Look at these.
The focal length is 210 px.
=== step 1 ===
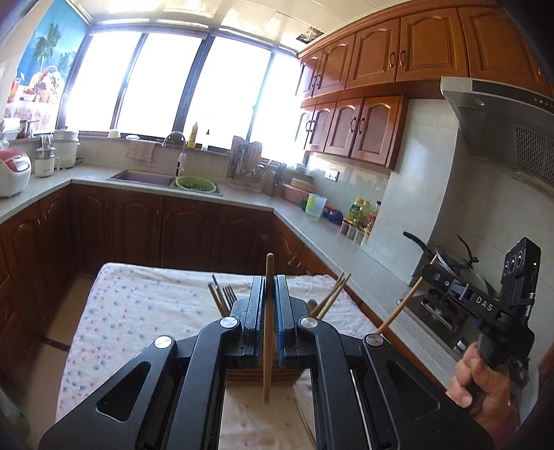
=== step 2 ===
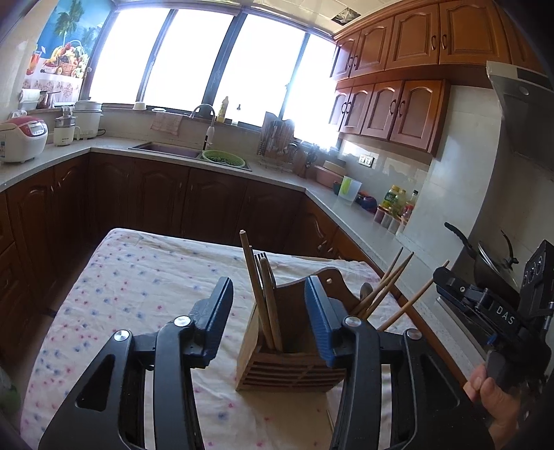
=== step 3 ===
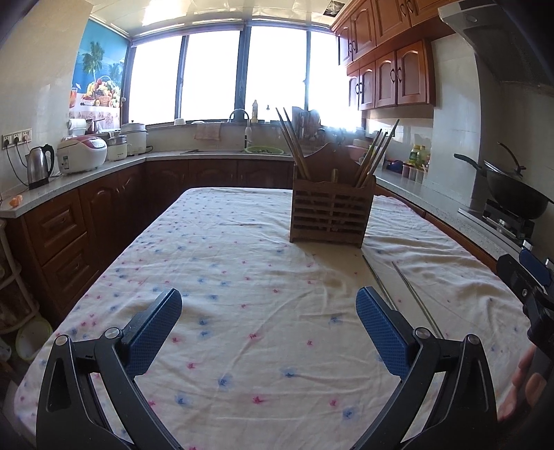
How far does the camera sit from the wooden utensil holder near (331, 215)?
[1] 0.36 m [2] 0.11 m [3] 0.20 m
1
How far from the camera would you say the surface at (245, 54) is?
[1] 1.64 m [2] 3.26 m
1
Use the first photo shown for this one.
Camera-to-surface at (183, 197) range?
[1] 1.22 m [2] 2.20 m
1
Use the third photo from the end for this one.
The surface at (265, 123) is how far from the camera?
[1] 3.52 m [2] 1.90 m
2
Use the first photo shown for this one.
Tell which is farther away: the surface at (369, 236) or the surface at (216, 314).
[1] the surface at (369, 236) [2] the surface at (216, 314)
1
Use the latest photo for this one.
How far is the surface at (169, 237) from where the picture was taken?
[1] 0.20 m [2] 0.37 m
2
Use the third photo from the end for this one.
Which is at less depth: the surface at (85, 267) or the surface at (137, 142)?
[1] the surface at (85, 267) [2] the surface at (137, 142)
1
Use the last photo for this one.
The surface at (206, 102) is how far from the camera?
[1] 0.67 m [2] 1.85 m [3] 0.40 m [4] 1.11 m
2
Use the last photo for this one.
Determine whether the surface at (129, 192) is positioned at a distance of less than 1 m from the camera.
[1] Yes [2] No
2
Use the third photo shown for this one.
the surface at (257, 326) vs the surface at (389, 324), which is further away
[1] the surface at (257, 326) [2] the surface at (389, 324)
1
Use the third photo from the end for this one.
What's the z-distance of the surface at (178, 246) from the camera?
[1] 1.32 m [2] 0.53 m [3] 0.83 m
1
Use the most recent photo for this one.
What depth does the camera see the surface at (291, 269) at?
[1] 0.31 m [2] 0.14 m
1
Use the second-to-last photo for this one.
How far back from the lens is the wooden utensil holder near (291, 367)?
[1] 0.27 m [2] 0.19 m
2
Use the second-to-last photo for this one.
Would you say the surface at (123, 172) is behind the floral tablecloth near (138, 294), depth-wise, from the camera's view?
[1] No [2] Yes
2
